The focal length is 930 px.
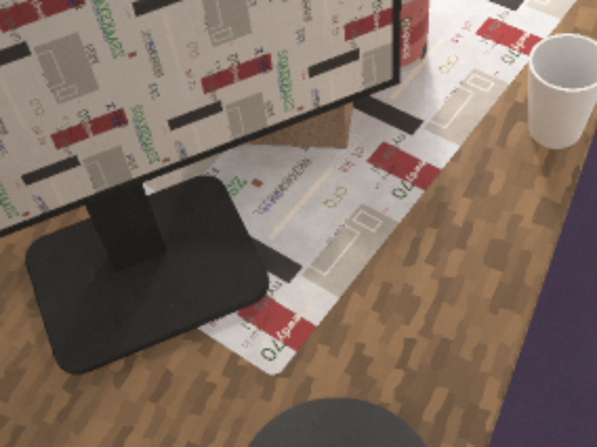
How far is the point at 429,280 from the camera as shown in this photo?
0.901m

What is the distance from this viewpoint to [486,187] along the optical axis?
0.959 metres

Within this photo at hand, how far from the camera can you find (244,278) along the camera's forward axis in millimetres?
908

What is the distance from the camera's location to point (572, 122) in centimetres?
93.9

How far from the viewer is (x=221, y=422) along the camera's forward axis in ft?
2.736

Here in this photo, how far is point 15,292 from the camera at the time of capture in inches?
36.73

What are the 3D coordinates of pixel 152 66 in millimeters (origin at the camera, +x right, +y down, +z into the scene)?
(-115, -123, 727)

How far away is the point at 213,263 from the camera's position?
921 mm

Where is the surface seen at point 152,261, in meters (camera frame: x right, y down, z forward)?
(-0.147, 0.038, 0.928)

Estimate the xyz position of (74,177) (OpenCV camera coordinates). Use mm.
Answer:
(-190, -39, 784)

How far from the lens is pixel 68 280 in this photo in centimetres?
92.4

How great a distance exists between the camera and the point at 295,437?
2.657 feet
